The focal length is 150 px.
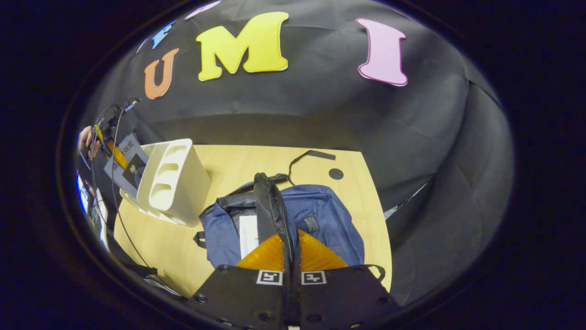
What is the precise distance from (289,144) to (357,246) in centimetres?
49.2

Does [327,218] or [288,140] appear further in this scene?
[288,140]

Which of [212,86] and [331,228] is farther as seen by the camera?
[212,86]

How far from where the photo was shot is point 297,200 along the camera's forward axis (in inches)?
15.80

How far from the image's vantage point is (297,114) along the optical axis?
0.475m

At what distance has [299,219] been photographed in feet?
1.198

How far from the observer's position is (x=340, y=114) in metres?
0.452

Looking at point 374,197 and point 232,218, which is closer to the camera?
point 232,218

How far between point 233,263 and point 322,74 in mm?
625

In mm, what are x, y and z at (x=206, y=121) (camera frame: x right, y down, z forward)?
(-358, -281, 532)

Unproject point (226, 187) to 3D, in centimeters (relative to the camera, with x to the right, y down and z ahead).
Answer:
(-22.0, 3.2, 49.0)

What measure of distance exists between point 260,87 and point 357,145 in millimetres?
449

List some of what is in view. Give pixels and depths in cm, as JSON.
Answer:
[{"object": "schoolbag", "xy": [320, 220], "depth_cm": 36.4}]

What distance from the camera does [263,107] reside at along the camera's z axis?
1.527 ft

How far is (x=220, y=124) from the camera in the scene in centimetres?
54.3

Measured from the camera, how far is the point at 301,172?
53.5 centimetres

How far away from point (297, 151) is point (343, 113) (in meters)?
0.253

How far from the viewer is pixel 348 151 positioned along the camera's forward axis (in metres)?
0.615
